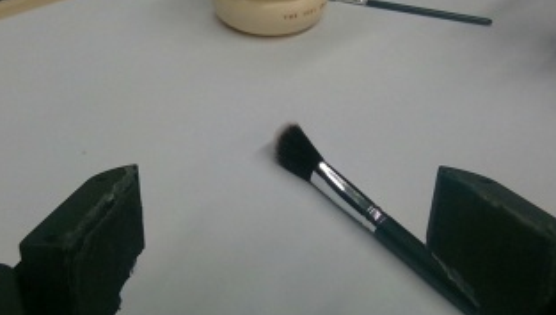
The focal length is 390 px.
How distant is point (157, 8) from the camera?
0.36m

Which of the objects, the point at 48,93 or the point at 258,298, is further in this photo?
the point at 48,93

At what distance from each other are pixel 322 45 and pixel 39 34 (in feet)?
0.80

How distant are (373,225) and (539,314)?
128 mm

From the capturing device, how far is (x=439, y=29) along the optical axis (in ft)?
1.17

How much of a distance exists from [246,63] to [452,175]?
237mm

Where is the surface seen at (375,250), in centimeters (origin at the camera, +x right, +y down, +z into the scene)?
(4.9, 4.6, 19.6)

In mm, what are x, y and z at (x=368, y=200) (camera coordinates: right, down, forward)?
(47, 22, 206)

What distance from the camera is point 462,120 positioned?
270 millimetres

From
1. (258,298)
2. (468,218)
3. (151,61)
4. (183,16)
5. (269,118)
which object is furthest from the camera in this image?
(183,16)

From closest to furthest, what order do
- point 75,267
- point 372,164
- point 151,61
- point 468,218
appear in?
point 75,267, point 468,218, point 372,164, point 151,61

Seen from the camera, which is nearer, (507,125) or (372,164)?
(372,164)

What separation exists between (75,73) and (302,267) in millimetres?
225

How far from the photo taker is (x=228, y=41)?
1.067ft

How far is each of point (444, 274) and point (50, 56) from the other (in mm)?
316

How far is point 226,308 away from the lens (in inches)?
6.68

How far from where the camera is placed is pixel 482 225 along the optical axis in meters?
0.08

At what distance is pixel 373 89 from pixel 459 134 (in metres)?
0.07

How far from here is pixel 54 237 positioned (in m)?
0.06

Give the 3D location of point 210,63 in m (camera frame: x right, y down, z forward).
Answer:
(-0.053, -0.074, 0.302)

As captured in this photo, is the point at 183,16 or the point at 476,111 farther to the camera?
the point at 183,16

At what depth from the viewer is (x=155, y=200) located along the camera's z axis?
0.683 ft

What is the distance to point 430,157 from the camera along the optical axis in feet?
0.80
